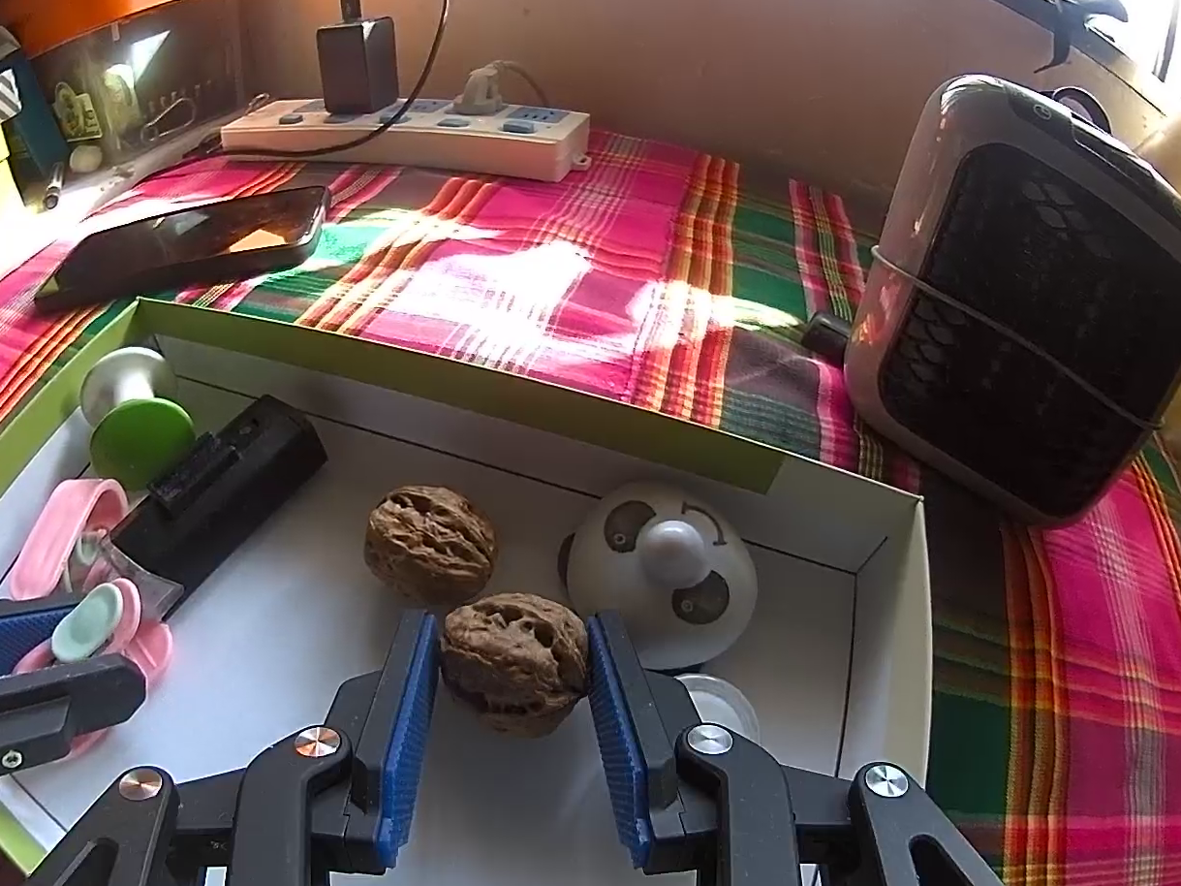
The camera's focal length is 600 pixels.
**To put the phone at (227, 240) dead centre, is aiming the camera a bit more to the right the correct fix?**
no

**Would a camera move just long enough to touch the small heater at (1002, 394) be too short to touch the phone at (227, 240)?**
yes

**Listing the small heater at (1002, 394) and the phone at (227, 240) by position from left to right, someone accidentally reversed the order. Which ended up last, the phone at (227, 240) or the small heater at (1002, 394)?**
the phone

**Would an on-camera flash light the walnut at (512, 660) less strongly than the phone at (227, 240)?**
no

**If the arm must approach the power strip at (539, 144) from the side without crossing over the small heater at (1002, 394) in the image, should it come from the right or left?**
left

**In OpenGL-style texture coordinates with v = 0 at the bottom of the image, which has the smaller v, the small heater at (1002, 394) or the walnut at (512, 660)?**
the walnut

